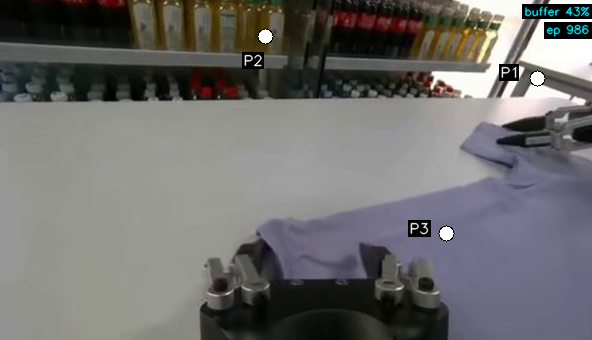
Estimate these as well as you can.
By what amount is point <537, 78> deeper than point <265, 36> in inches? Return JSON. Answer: {"value_in": 10.1}
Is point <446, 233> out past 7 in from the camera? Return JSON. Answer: {"value": true}
